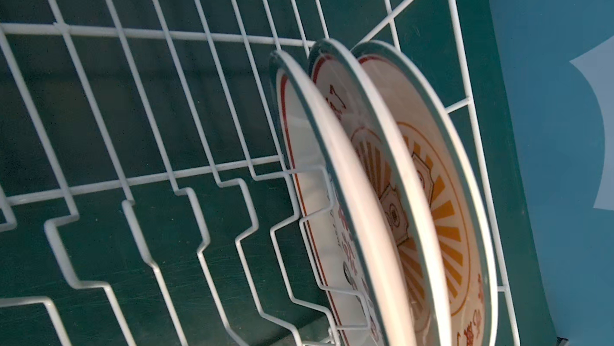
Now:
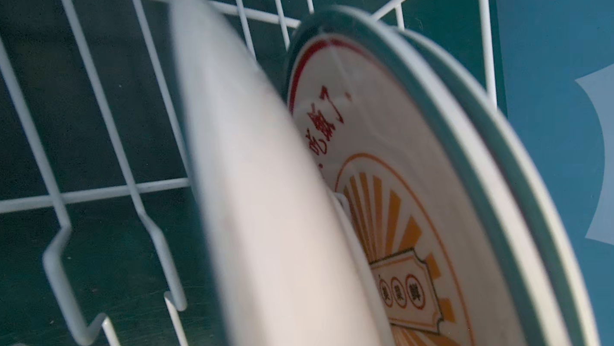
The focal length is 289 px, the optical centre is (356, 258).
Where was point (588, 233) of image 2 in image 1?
[596, 203]
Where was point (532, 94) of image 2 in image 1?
[530, 78]
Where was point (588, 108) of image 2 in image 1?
[584, 85]
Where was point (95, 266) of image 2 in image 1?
[196, 225]
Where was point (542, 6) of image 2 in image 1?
out of view
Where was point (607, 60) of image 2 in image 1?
[596, 39]
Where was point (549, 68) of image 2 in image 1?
[544, 54]
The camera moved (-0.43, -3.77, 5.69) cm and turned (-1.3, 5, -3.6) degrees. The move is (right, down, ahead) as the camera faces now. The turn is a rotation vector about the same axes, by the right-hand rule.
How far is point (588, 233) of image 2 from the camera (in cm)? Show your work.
Same point in image 1: (596, 203)
Lens distortion: small
Corrected for the turn = (596, 203) rotated by (1.3, -5, 3.6) degrees = (560, 213)
Disparity in x = 560 − 588 = -28 px
Pixels from centre = 560 − 356 = 204 px
Depth = (focal length × move right − pixels from centre × move ahead) / disparity = (289 × (-0.43) − 204 × 5.69) / (-28) = (-124.27 − 1160.76) / (-28) = -1285.03 / (-28) = 45.9 cm
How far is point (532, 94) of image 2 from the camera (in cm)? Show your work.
Same point in image 1: (530, 78)
Lens distortion: small, but non-square pixels can throw off triangulation
Depth by eye ≈ 43.8 cm
